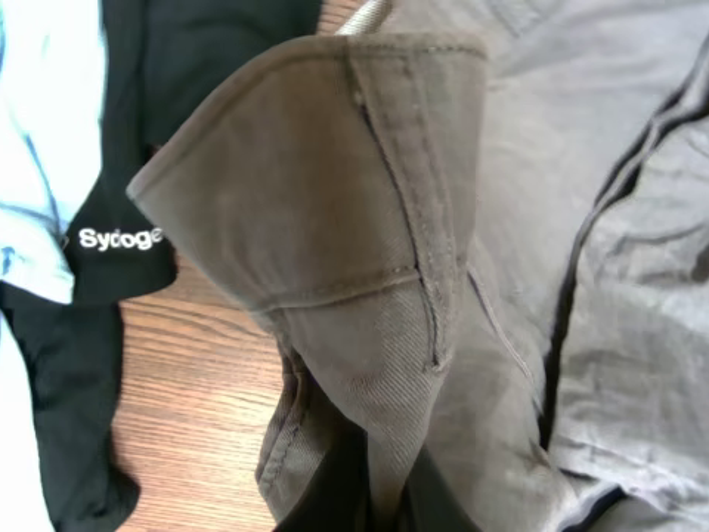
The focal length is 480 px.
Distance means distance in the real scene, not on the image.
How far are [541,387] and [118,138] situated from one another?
0.258 m

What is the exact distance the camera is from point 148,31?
0.223 m

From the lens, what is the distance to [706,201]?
25.6cm

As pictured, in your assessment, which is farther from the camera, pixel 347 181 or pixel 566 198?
pixel 566 198

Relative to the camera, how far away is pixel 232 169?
91mm

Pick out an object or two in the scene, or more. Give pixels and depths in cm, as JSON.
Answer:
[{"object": "black shirt", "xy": [71, 368], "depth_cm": 27.1}, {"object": "thick stitched waistband", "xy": [350, 207], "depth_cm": 8.2}]

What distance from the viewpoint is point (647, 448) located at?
24.6 cm

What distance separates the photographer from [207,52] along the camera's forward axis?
223 millimetres

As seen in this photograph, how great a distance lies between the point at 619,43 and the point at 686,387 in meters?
0.185

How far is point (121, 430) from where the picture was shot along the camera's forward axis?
0.301 m

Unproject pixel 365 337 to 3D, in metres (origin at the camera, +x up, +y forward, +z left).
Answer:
(-0.012, 0.081, -0.002)

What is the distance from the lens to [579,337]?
261mm

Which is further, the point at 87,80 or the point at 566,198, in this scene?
the point at 566,198

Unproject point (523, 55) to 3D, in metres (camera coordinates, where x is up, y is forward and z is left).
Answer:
(0.106, 0.235, -0.085)

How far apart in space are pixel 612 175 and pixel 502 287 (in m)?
0.086

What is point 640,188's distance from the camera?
0.254 m

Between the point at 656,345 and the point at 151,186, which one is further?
the point at 656,345

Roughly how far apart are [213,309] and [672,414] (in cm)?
26.0
